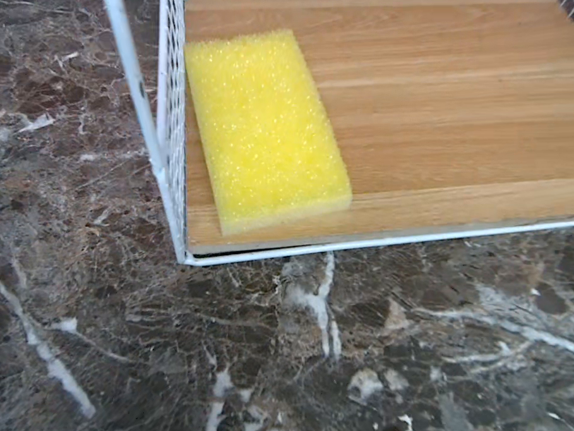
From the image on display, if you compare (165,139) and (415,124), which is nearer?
(165,139)

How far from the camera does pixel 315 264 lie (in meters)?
0.232

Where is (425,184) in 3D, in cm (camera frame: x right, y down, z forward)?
(7.8, -1.7, 24.2)

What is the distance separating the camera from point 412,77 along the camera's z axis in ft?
0.928

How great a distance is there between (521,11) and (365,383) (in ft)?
0.946

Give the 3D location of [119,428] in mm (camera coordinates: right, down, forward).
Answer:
(-74, 87, 187)

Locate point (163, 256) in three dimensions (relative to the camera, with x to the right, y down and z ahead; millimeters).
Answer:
(-66, 20, 227)

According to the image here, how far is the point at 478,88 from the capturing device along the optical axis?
0.282m

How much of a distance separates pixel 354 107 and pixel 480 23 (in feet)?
0.426

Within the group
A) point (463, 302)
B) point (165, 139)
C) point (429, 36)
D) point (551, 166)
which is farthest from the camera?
point (429, 36)

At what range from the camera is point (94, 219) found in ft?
0.764

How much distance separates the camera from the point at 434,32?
30.6 centimetres

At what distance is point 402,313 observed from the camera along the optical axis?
0.222 m

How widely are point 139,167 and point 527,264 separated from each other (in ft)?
0.747

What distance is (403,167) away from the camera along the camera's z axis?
24.8 centimetres

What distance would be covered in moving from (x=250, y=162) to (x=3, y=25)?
8.70 inches

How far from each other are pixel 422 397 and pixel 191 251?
0.426 ft

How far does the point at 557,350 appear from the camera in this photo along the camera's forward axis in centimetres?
21.9

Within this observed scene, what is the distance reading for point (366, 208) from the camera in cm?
23.3

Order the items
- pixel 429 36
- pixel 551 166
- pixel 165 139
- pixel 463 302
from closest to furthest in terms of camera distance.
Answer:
pixel 165 139 < pixel 463 302 < pixel 551 166 < pixel 429 36

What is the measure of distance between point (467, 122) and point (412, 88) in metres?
0.040

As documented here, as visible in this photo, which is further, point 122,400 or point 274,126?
point 274,126

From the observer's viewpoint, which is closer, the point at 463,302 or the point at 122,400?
the point at 122,400
